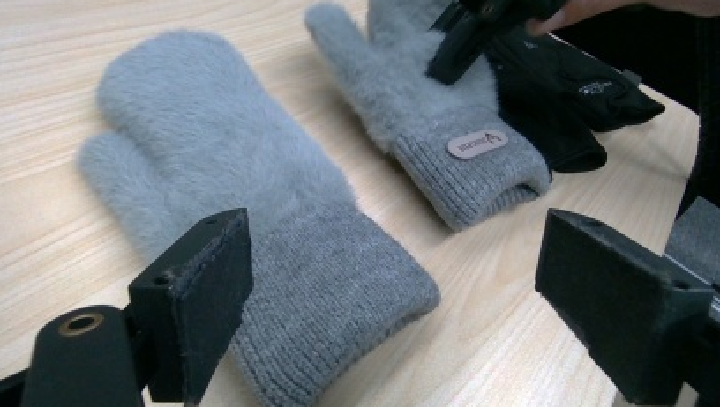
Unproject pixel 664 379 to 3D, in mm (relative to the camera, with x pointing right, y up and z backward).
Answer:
(54, -31, -67)

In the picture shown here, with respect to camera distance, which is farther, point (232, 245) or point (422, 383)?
point (422, 383)

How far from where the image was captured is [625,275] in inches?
2.80

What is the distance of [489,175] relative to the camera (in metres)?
0.197

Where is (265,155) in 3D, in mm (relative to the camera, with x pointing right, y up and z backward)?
(-45, 23, -182)

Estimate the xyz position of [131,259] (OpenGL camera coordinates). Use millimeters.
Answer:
(-100, -25, -168)

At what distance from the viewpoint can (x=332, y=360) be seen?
131 millimetres

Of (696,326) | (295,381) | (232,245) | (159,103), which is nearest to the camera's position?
(696,326)

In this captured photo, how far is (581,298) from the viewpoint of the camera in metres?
0.083

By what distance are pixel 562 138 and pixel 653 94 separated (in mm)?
210

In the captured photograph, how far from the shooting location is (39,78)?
0.738 ft

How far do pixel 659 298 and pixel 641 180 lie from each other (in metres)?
0.278

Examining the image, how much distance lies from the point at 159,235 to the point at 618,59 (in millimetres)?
502

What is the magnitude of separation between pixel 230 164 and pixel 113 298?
7.3cm

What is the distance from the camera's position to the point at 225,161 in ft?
0.578

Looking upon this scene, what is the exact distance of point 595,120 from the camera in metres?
0.316

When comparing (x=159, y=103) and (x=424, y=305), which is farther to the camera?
(x=159, y=103)

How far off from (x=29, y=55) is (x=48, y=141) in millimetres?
81

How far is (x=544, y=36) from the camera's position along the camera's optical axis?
0.396 metres

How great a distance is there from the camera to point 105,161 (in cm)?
18.0

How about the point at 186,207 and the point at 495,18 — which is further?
the point at 495,18

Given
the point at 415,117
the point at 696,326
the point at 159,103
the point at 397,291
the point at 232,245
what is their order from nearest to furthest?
1. the point at 696,326
2. the point at 232,245
3. the point at 397,291
4. the point at 159,103
5. the point at 415,117

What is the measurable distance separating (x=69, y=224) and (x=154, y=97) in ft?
0.234
